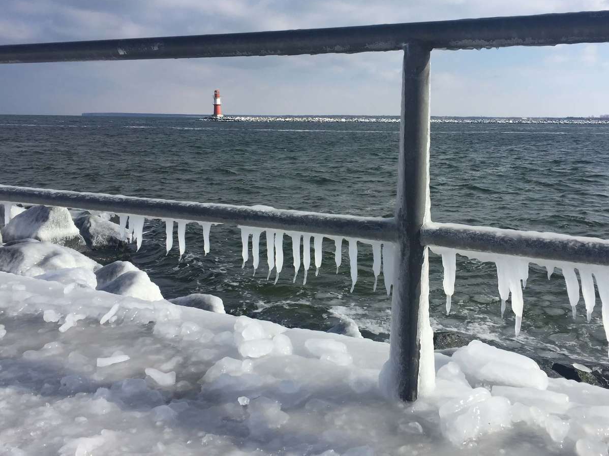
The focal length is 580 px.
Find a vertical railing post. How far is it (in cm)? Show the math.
Pixel: (410, 230)
Edge pixels: (410, 399), (416, 43)
Size in the image = sqrt((416 - 410)**2 + (399 - 43)**2) = 356 px
Real size ~ 92.1 cm
Depth = focal length * real size / size in the image = 580 * 92.1 / 356 = 150.1 cm
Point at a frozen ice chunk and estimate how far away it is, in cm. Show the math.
Pixel: (499, 367)
Edge pixels: (453, 354), (547, 381)
Size in the image = sqrt((547 - 453)**2 + (381 - 354)**2) = 98 px
Real size ~ 29.5 cm
Depth = focal length * real size / size in the image = 580 * 29.5 / 98 = 174.6 cm
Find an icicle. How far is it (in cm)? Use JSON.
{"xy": [607, 305], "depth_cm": 152.2}
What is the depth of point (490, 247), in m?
1.44
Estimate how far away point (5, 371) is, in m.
1.71
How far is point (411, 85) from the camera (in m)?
1.46
